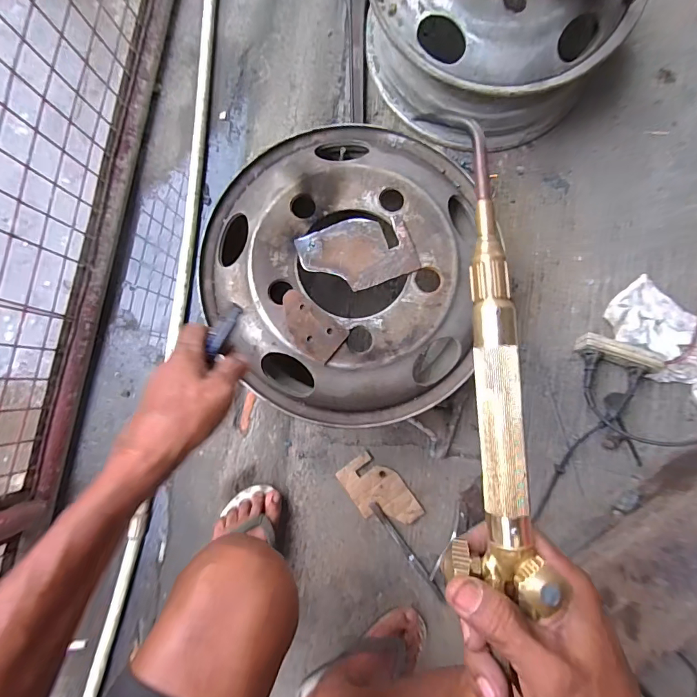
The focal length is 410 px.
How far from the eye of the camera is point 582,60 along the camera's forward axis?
606mm

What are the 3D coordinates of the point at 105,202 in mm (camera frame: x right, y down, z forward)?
(-438, -264, 754)

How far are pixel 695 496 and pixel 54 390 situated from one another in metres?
1.028

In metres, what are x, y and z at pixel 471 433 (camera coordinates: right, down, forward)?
(0.225, 0.155, 0.745)

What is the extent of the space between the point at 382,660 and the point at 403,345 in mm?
531

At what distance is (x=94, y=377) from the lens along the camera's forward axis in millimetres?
770

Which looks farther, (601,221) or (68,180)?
(601,221)

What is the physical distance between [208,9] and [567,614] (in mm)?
1091

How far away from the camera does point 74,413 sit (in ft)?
2.476

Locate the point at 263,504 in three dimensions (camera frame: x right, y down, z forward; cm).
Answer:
(-14.4, 26.7, 70.9)

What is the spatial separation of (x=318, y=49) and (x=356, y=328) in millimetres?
623

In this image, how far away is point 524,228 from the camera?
2.512ft

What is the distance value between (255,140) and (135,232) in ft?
1.046

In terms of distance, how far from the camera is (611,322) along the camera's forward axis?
29.33 inches

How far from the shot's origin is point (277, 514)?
2.317ft

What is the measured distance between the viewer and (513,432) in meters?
0.247

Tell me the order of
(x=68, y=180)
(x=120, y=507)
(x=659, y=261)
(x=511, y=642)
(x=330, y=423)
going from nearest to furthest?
(x=511, y=642) → (x=120, y=507) → (x=330, y=423) → (x=68, y=180) → (x=659, y=261)

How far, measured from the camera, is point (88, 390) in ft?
2.570

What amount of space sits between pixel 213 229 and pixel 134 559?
591 millimetres

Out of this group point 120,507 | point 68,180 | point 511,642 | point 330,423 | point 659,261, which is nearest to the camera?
point 511,642

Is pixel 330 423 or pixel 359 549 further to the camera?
pixel 359 549

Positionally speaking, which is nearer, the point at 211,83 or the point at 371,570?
the point at 371,570

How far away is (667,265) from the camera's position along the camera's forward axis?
2.482 ft
